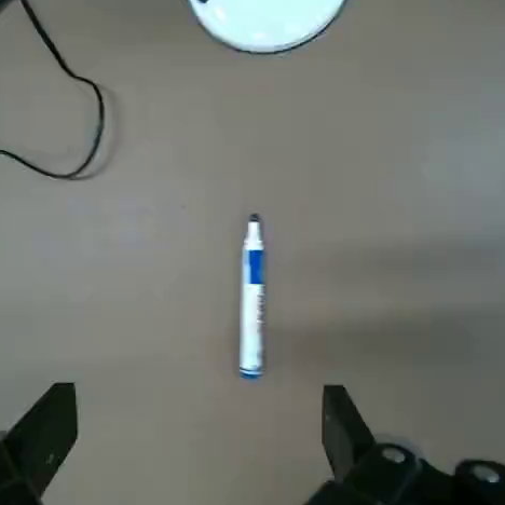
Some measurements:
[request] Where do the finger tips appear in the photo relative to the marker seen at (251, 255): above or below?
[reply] Below
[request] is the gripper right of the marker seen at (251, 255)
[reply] No
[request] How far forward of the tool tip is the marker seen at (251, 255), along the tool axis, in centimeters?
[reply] About 19.7cm
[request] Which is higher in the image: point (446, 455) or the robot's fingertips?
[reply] The robot's fingertips
